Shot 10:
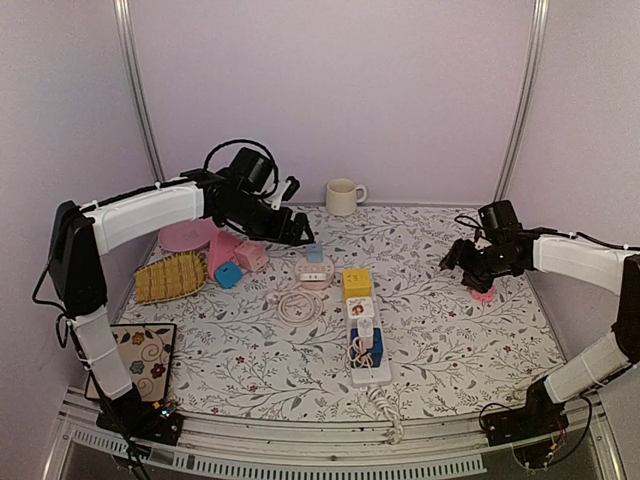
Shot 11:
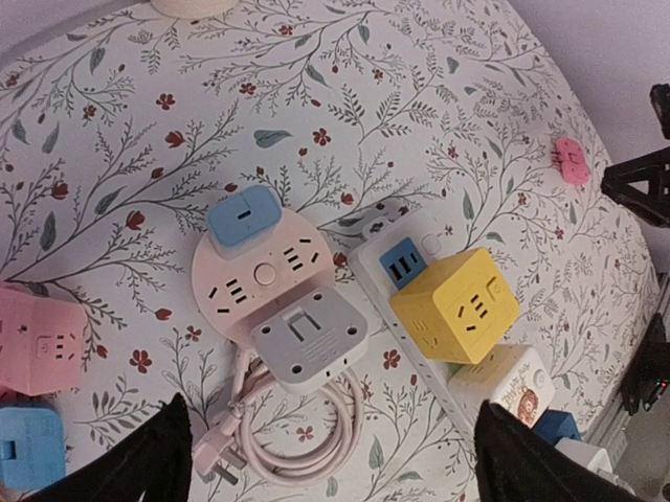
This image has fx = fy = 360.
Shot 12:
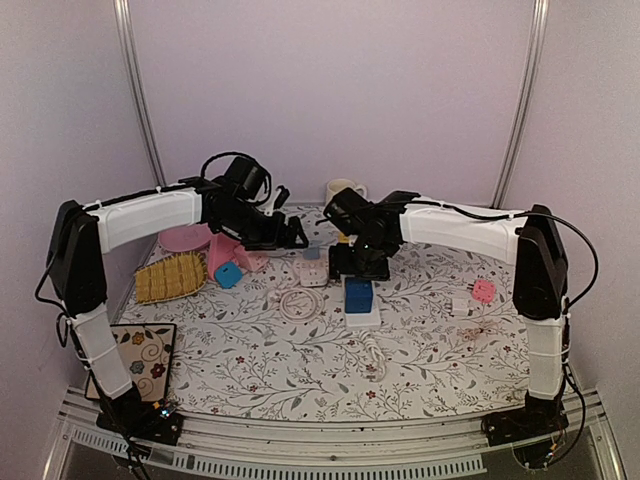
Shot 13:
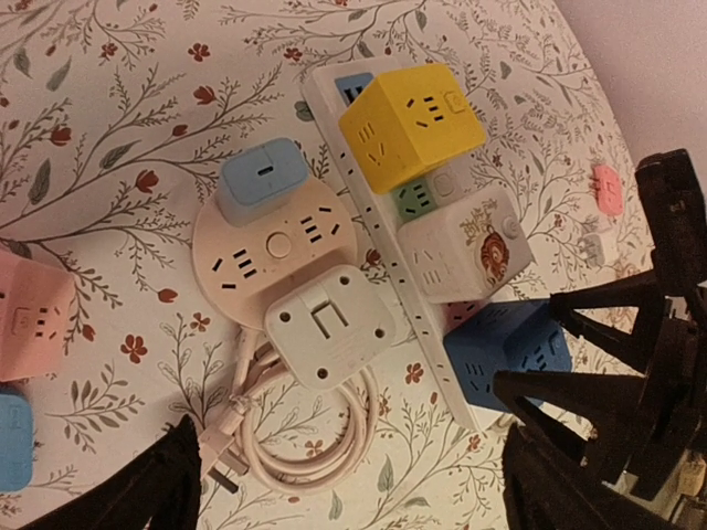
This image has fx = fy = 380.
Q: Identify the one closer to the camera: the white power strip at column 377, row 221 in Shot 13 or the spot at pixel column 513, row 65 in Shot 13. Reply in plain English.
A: That would be the white power strip at column 377, row 221 in Shot 13.
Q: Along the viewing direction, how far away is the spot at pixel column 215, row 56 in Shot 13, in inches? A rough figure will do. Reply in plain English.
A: I'd say 10 inches.
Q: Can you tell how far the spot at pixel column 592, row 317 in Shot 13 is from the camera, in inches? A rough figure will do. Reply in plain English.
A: The depth is 15 inches.
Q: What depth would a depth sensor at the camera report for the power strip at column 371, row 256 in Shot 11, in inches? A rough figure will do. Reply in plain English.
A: The depth is 10 inches.
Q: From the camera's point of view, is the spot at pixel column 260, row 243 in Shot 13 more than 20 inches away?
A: nope
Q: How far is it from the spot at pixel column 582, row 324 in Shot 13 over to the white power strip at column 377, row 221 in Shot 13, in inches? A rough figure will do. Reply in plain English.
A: I get 6 inches.
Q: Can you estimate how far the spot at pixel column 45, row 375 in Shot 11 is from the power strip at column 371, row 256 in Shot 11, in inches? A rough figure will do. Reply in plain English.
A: I'd say 9 inches.
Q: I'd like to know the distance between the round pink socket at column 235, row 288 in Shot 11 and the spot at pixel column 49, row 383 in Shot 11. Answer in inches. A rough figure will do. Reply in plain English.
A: Straight line: 6 inches.
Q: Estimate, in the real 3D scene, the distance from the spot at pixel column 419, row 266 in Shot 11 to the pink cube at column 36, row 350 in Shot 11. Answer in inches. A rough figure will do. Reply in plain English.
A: 11 inches or so.
